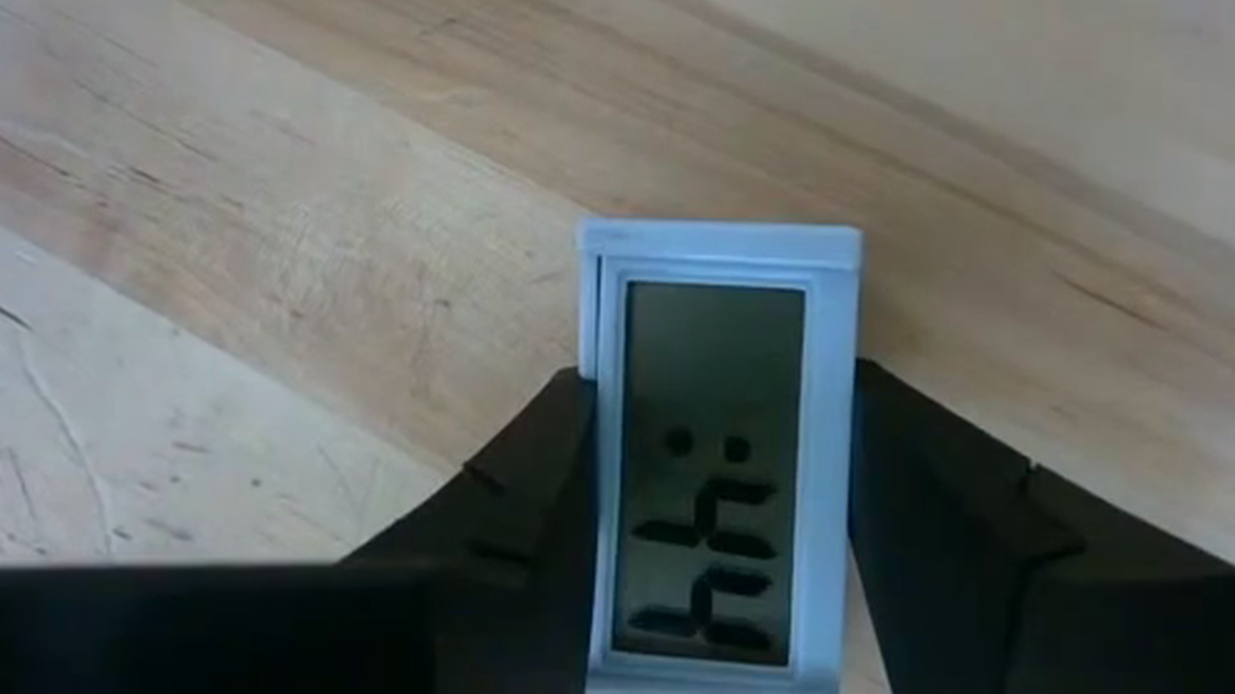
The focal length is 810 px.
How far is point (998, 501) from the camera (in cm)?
6.8
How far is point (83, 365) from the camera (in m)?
0.108
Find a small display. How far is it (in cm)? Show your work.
Pixel: (705, 566)
Opposite edges: (623, 469), (794, 477)
Size in pixels = sqrt((794 - 623)^2 + (477 - 469)^2) = 171 px
Physical size: about 2.0 cm
Depth = focal length * physical size / size in pixels = 810 * 2.0 / 171 = 9.5 cm
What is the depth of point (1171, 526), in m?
0.094
